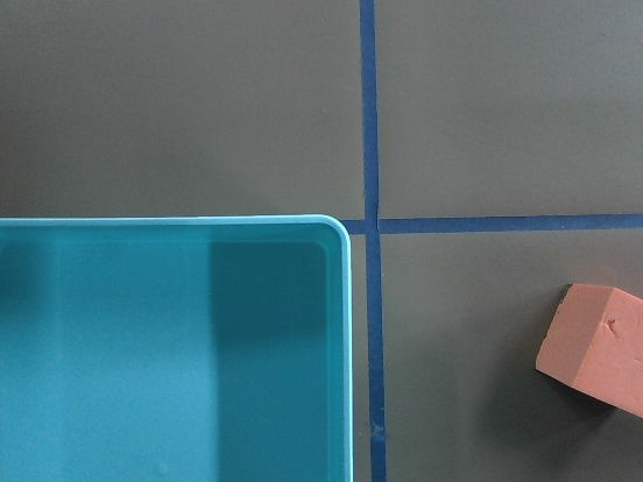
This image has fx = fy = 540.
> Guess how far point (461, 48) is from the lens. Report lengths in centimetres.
Approx. 36.7 cm.
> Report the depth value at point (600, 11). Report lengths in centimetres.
Approx. 36.6 cm.
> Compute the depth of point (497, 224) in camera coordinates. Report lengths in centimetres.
Approx. 36.4 cm.
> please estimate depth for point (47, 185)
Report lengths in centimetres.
Approx. 36.7 cm.
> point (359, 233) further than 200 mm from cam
Yes.
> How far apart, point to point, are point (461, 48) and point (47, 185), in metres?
Approx. 0.297 m.
